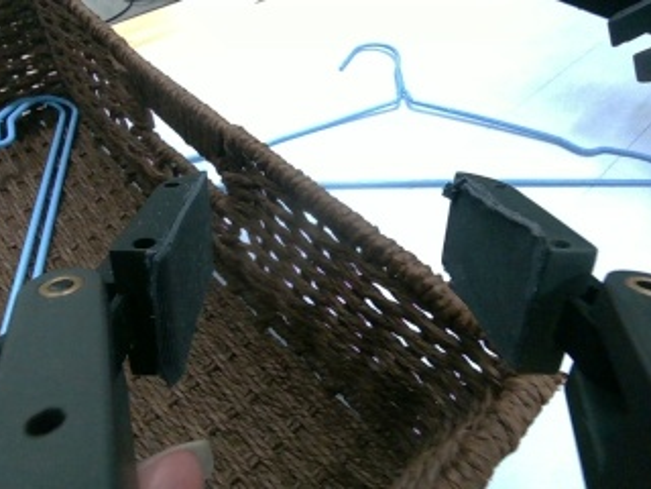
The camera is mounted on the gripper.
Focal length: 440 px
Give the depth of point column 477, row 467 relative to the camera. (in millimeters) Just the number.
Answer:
105
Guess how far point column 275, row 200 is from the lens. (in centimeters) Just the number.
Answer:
18.7
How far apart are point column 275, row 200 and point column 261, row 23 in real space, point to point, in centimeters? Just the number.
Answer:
35.5
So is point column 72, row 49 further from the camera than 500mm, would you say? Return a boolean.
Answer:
false
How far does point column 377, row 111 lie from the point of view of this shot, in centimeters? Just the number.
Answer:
38.3
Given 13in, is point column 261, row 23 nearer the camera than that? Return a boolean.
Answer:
false
